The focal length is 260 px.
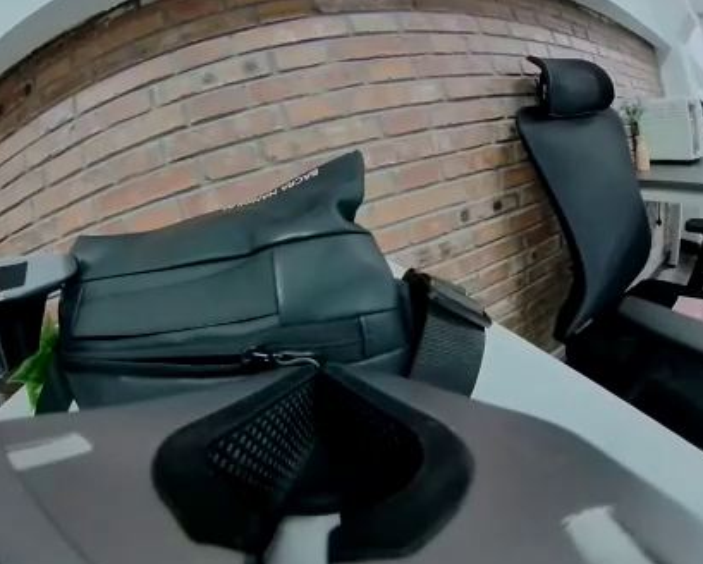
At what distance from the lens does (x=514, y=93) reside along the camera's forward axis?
516 mm

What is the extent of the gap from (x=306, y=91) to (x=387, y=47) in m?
0.209

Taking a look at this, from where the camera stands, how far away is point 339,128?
1.447 feet

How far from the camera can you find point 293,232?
12.2 cm

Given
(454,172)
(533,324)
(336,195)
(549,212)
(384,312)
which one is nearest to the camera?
(384,312)

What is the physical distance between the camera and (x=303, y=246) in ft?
0.391

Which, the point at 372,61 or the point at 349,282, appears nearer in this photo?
the point at 349,282

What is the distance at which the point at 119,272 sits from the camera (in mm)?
152

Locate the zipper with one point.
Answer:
(165,368)

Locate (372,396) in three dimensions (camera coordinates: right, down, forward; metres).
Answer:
(0.007, 0.039, 0.088)

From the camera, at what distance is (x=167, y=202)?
39.7 centimetres

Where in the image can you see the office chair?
(619,267)

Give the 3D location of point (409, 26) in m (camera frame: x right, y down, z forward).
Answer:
(0.144, -0.550, 0.403)

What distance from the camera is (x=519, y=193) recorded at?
1.972 ft

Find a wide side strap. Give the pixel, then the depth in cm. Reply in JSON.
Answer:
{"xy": [447, 331], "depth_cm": 11.5}

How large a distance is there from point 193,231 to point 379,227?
16.36 inches

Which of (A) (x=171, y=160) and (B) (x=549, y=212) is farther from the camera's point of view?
(B) (x=549, y=212)

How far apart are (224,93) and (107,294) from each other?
42.1cm

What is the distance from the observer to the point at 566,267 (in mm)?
743

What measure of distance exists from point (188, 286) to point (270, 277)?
0.058 metres
